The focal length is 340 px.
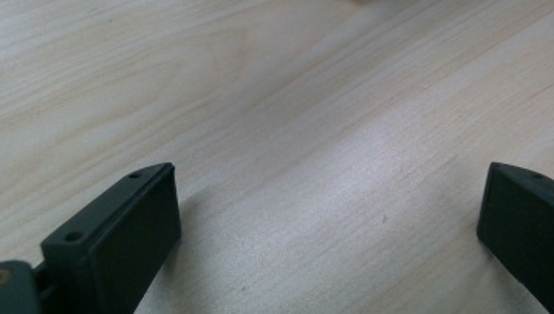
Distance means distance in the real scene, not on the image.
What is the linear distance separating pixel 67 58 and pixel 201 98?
0.198ft

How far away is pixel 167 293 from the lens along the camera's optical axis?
3.78 inches

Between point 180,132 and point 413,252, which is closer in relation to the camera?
point 413,252

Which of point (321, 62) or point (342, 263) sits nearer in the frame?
point (342, 263)

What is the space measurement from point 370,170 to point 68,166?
0.101 metres

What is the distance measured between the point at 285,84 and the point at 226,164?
3.9cm

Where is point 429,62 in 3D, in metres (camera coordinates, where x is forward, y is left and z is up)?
(0.131, -0.061, 0.038)

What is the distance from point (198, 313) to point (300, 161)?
0.179 ft

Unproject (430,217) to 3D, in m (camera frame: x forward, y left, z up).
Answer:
(0.102, -0.048, -0.019)

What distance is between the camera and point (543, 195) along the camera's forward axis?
0.216ft

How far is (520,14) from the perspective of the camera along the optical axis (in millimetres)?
141

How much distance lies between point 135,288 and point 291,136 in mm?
68

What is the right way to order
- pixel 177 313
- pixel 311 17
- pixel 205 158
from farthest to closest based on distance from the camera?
pixel 311 17
pixel 205 158
pixel 177 313

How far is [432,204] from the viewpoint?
10.4 cm

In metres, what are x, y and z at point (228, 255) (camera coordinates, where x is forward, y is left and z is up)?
(0.100, 0.014, -0.029)

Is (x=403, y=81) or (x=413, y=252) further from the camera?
(x=403, y=81)

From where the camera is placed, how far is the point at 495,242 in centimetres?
8.2

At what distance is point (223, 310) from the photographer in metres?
0.093

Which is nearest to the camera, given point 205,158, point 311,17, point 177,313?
point 177,313

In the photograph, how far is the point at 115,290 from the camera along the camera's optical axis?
6.2cm

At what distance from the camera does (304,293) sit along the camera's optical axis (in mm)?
94

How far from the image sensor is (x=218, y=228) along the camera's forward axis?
0.104 metres

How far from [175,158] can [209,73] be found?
0.038 meters
